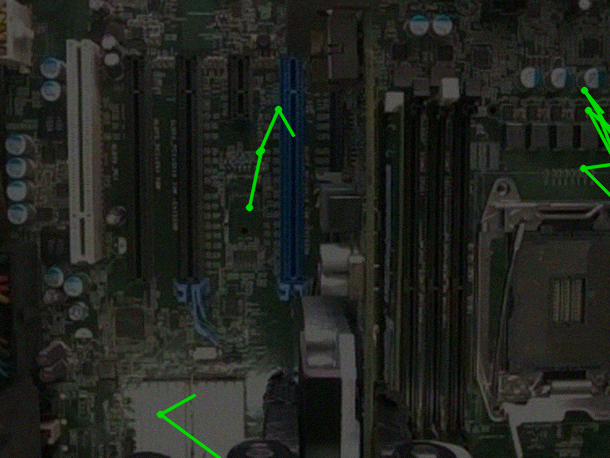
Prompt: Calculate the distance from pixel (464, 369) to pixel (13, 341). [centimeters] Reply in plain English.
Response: About 18.0 centimetres.

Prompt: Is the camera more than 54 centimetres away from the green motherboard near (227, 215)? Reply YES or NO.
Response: NO

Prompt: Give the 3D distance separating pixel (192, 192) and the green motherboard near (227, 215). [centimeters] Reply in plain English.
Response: Best guess: 1.7 centimetres.

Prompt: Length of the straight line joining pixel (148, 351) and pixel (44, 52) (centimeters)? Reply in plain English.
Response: Just about 12.8 centimetres.

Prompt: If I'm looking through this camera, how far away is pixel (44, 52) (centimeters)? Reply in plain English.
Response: Pixel (44, 52) sits about 25.1 centimetres away.

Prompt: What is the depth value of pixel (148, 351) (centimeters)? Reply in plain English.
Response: Roughly 26.5 centimetres.

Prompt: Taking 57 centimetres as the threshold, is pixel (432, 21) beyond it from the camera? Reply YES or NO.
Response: NO

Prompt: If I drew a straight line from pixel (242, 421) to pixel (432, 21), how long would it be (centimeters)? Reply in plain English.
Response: Estimated: 18.0 centimetres.

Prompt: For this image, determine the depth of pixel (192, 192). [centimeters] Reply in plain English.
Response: Its depth is about 25.9 centimetres.

